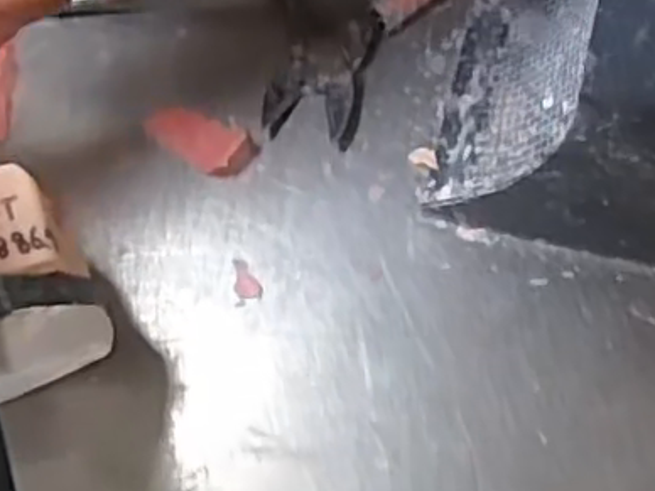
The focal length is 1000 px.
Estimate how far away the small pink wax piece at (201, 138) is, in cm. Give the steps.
Opposite edges: (150, 115), (249, 163)
True span ≈ 3.3 cm
Span in pixels = sqrt((249 - 150)^2 + (163 - 115)^2) = 110 px
Distance from the camera = focal length * true span / span in pixels = 1000 * 3.3 / 110 = 30.0 cm
